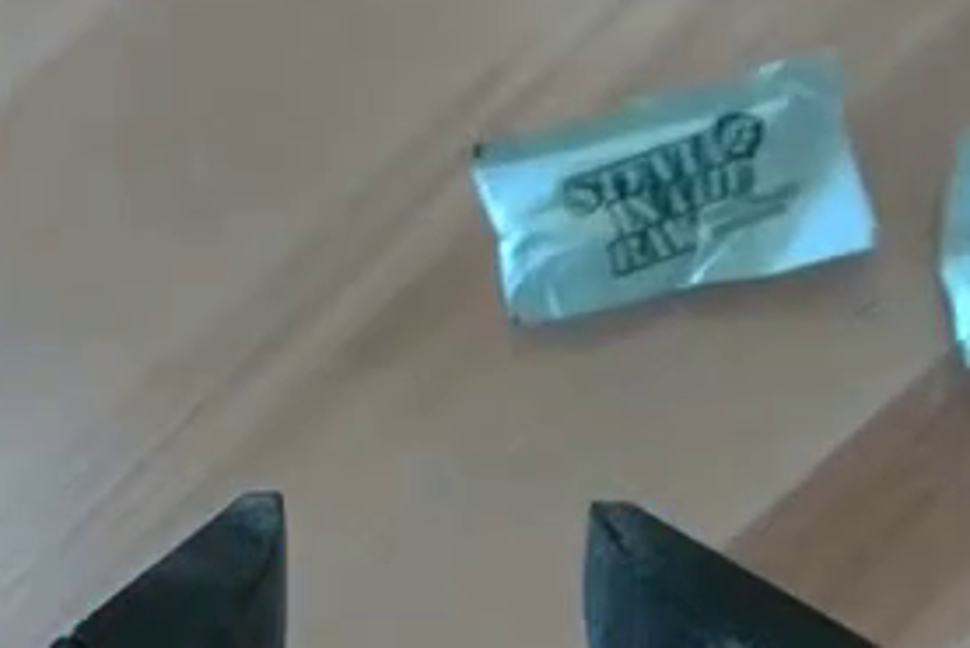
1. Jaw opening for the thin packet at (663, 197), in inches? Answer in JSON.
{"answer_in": 1.2}
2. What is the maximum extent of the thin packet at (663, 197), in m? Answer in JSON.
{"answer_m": 0.059}
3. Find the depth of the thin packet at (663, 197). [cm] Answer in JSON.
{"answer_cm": 17.9}
